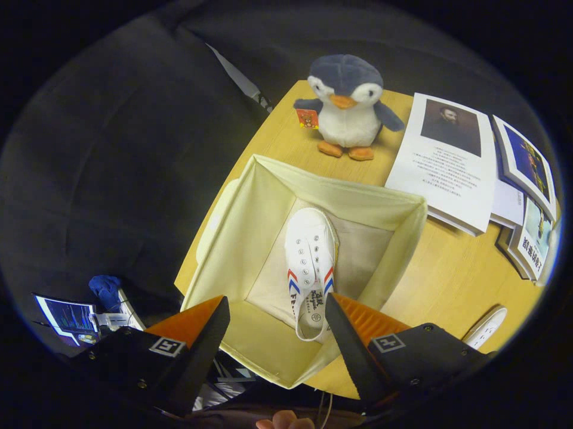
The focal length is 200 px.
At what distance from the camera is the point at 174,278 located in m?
0.966

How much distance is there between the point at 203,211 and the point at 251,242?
28.83 inches

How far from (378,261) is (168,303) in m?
1.319

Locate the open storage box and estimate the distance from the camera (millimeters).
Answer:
(271,196), 293 millimeters

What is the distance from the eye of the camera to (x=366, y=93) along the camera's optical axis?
0.189 m

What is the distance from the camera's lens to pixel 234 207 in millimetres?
238

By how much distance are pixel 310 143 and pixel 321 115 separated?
0.117 metres

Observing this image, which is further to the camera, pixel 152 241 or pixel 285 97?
pixel 152 241

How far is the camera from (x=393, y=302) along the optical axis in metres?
0.257

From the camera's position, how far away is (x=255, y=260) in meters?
0.327

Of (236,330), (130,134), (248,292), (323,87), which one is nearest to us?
(323,87)

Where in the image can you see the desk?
[444,268]

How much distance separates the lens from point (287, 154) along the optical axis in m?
0.434

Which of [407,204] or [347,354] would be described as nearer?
[347,354]

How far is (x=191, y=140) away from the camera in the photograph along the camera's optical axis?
2.267 feet

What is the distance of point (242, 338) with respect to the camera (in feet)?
0.749

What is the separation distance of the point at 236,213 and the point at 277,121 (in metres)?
0.391

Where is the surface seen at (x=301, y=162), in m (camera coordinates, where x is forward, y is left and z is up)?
(0.412, -0.034, 0.129)

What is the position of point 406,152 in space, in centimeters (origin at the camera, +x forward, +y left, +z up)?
(25.1, -18.9, 11.2)
